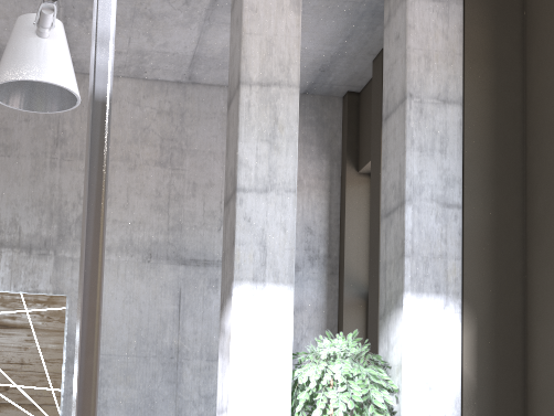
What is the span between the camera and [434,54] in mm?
6945

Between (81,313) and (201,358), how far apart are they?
6.96 metres

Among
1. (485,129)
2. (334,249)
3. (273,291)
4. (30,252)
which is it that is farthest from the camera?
(334,249)

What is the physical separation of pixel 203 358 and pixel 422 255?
3566 millimetres

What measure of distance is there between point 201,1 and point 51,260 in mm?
2883

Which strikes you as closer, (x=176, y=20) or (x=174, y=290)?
(x=176, y=20)

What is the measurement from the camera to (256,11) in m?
6.74

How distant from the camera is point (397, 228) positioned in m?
6.71

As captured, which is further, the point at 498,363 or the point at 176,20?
the point at 176,20

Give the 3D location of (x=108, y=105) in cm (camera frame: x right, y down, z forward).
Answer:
(-49, -29, 284)

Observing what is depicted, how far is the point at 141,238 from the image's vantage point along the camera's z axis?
965 centimetres

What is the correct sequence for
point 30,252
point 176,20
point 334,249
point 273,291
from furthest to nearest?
point 334,249 → point 30,252 → point 176,20 → point 273,291

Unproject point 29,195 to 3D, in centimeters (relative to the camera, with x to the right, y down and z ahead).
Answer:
(-245, -12, 951)

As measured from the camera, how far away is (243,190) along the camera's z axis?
641cm

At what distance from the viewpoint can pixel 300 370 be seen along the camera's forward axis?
6347 millimetres

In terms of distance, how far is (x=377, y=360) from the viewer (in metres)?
6.67

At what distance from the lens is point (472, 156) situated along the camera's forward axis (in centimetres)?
682

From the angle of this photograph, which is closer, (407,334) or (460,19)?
(407,334)

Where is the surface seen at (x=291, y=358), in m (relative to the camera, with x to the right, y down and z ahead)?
(0.10, 0.97, 6.21)

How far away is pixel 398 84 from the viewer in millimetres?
6994

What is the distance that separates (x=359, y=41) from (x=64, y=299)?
3.68 m

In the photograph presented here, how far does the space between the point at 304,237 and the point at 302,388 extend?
3734 mm

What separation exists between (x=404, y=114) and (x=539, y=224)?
1.16 meters
